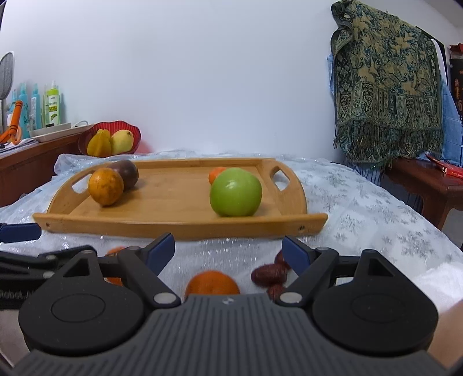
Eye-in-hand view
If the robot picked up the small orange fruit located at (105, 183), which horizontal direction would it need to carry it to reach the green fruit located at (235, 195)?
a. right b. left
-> a
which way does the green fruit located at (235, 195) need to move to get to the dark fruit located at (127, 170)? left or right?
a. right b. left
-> b
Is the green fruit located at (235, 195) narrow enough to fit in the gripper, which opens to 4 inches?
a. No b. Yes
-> b
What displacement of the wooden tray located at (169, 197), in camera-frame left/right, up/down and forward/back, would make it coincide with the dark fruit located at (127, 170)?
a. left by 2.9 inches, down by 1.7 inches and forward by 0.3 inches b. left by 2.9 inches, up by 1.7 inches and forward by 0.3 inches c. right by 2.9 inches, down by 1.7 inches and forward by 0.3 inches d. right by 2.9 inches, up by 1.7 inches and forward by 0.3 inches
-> b
